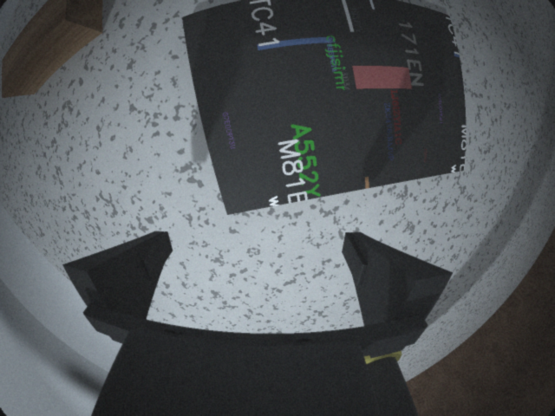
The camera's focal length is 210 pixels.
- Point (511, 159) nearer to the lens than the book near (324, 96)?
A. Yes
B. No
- B
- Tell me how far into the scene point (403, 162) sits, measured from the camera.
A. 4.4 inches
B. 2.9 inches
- A
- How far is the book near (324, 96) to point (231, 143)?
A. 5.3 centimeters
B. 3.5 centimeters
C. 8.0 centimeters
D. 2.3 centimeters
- A
